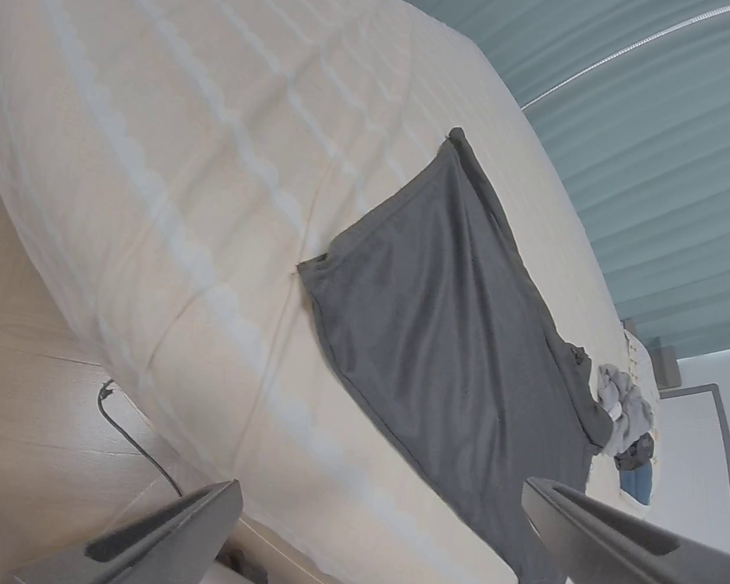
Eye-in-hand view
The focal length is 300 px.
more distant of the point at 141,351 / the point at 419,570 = The point at 419,570.
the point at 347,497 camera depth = 15.9 cm.
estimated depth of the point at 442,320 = 25.7 cm.
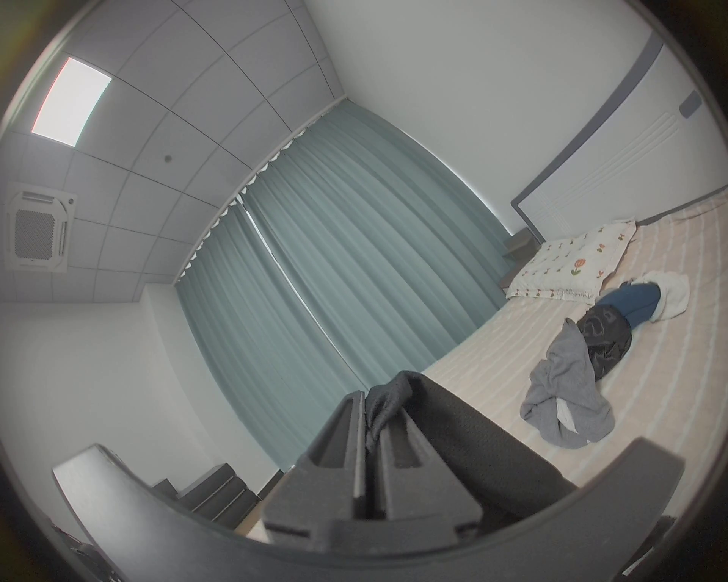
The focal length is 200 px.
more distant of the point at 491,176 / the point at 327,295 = The point at 327,295.
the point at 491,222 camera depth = 135.7 cm.
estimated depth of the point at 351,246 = 159.5 cm.
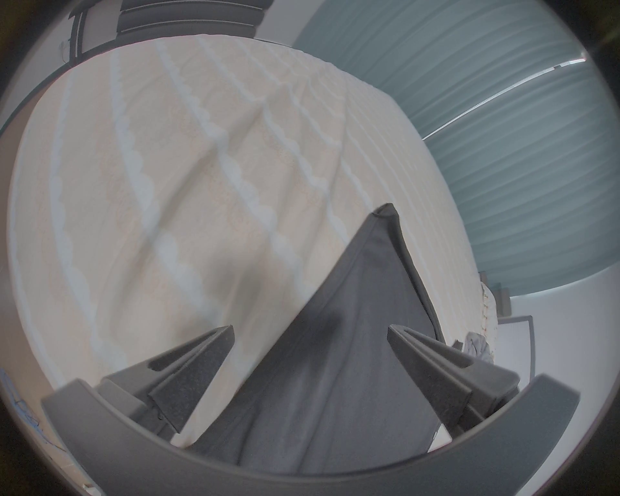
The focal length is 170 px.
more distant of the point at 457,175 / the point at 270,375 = The point at 457,175.
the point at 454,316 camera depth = 36.2 cm.
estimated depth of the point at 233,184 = 12.6 cm.
